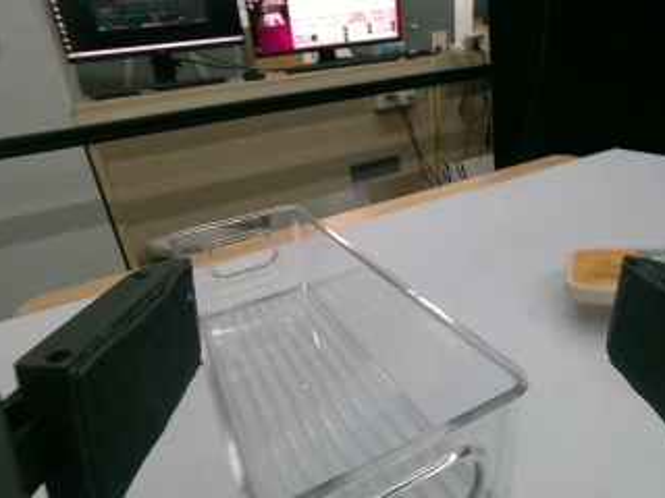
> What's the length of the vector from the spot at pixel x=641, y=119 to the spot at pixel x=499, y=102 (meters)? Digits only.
0.42
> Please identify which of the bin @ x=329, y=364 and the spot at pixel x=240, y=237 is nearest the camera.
bin @ x=329, y=364
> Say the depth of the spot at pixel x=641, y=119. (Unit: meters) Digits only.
1.27
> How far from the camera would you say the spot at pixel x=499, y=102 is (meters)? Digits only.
1.50
